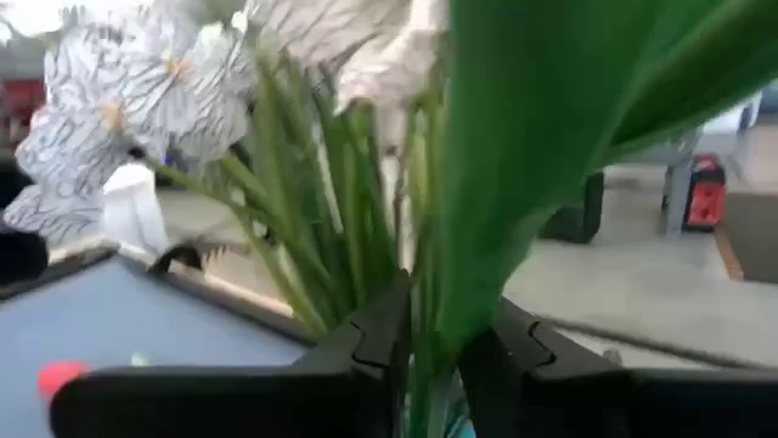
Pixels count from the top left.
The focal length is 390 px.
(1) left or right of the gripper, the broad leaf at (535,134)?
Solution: Right.
